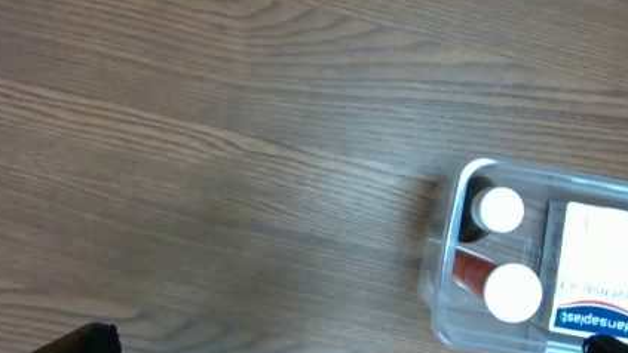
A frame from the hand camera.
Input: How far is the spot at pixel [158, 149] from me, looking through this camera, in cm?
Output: 41
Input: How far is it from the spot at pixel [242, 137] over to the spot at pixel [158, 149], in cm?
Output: 7
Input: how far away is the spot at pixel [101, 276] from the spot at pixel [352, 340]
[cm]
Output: 21
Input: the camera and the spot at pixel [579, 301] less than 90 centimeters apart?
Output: Yes.
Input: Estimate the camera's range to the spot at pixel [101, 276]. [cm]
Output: 41
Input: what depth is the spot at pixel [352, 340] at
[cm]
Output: 41
